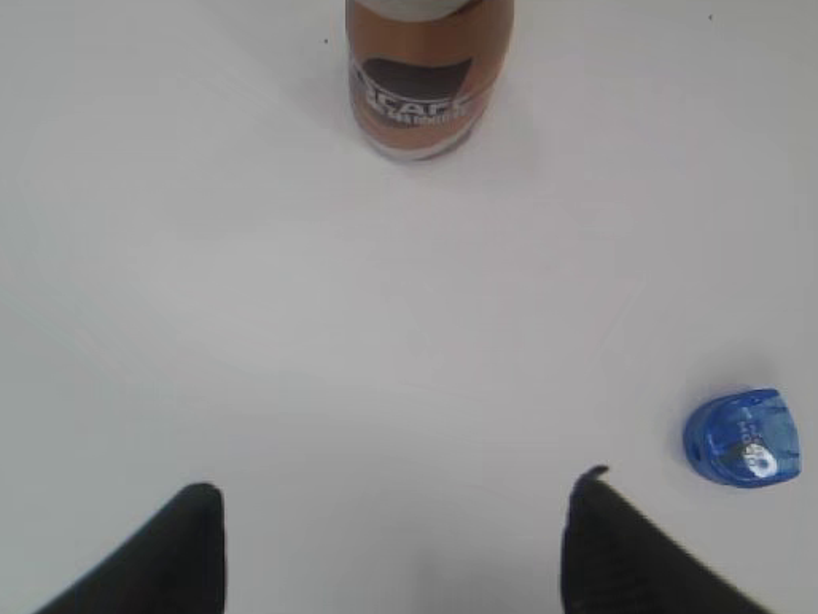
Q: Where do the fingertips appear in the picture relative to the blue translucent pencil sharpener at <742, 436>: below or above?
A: below
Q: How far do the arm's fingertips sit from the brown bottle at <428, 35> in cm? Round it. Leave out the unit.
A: 17
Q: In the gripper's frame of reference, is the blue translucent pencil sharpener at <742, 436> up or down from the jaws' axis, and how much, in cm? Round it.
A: 7 down
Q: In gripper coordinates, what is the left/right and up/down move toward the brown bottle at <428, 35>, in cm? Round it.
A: 1 right, 7 up
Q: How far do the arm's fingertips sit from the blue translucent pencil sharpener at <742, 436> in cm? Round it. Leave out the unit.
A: 23
